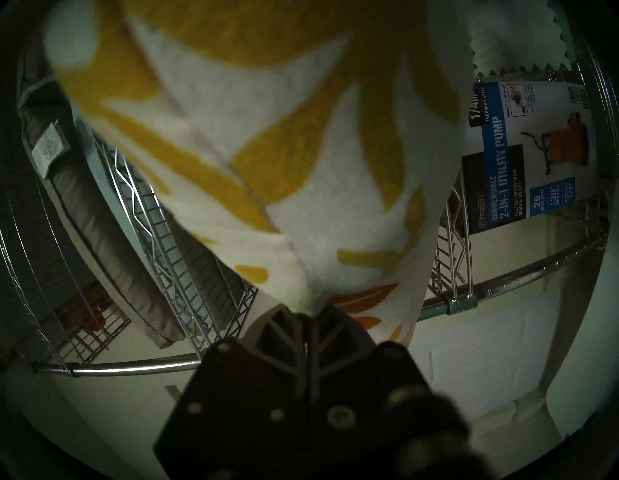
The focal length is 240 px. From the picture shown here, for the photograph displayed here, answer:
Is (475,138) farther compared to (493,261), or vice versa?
(493,261)

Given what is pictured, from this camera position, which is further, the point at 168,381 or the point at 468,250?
the point at 168,381

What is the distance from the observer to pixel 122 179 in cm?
25.7

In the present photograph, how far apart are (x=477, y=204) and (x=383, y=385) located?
0.325m

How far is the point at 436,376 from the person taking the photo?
1018 millimetres

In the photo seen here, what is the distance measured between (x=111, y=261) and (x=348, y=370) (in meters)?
0.413

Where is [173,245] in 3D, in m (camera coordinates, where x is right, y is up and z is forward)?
(-0.193, -0.010, 0.324)

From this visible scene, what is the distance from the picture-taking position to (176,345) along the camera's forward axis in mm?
932

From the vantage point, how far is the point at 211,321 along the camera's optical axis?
0.363 metres

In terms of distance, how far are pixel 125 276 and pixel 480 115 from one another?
56.0cm

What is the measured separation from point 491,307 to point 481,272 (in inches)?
8.46

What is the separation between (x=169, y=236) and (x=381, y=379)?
13.37 inches

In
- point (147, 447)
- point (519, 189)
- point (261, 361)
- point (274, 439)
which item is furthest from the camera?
point (147, 447)

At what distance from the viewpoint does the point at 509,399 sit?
1099mm

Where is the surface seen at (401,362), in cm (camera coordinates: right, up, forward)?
(3.0, -3.9, 7.0)

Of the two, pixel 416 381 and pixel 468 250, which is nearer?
pixel 416 381

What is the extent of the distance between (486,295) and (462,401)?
50.32 inches

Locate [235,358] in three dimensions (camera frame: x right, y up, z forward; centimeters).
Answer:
(-2.3, -3.9, 7.3)

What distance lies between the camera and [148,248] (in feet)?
0.898

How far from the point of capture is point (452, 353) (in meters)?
0.974

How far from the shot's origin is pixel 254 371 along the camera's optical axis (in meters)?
0.068

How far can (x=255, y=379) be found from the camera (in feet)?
0.213

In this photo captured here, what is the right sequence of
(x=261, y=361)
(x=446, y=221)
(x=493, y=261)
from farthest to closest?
(x=493, y=261) → (x=446, y=221) → (x=261, y=361)
